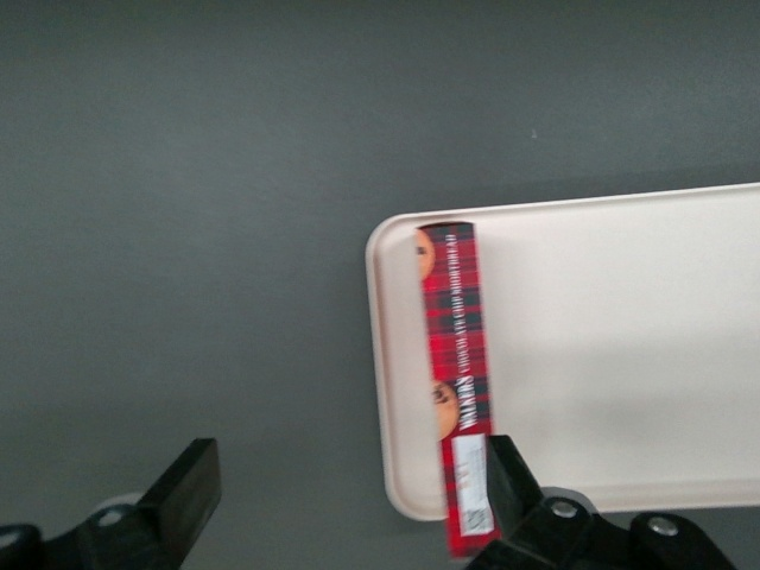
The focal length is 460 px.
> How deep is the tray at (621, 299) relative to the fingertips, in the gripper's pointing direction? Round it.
21 centimetres.
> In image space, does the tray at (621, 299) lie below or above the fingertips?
Above.
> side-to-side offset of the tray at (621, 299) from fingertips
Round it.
Right by 21 centimetres.
